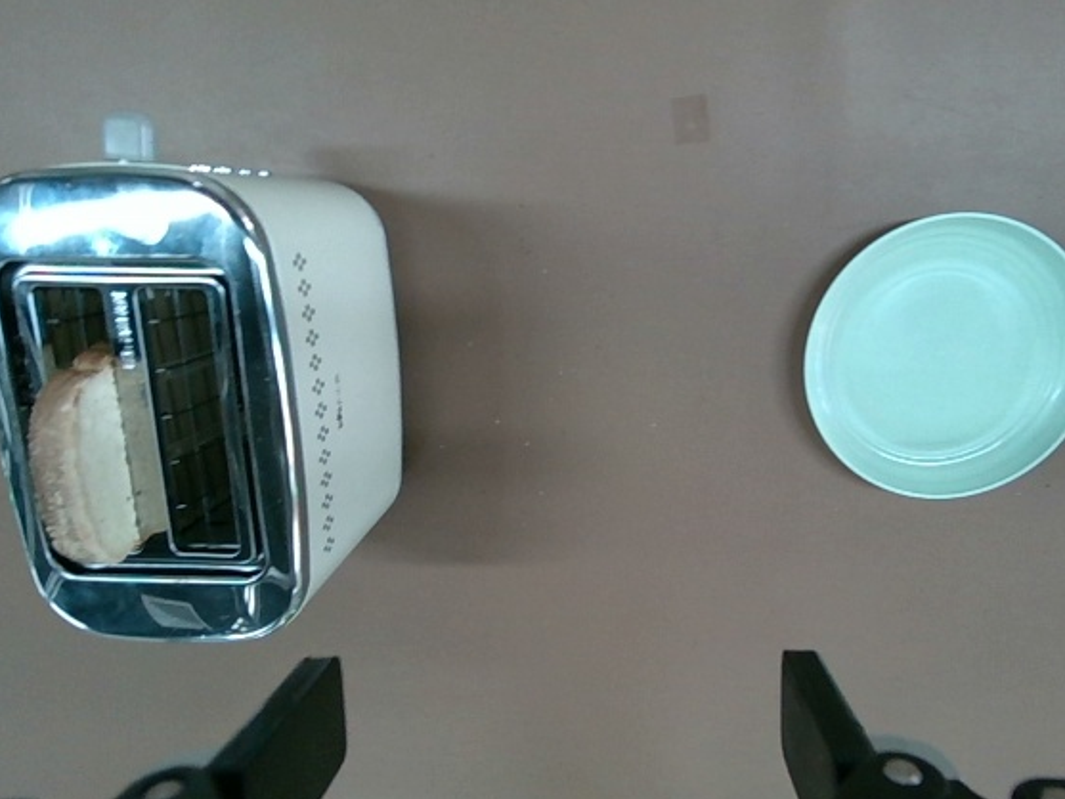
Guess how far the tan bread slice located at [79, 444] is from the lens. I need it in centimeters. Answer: 33.5 cm.
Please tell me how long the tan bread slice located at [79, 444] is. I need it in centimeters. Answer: close to 9.4 cm
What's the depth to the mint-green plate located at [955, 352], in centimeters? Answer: Close to 51.6 cm.
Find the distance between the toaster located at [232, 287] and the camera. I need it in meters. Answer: 0.348 m or so.
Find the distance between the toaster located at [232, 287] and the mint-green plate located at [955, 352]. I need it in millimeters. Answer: roughly 452 mm
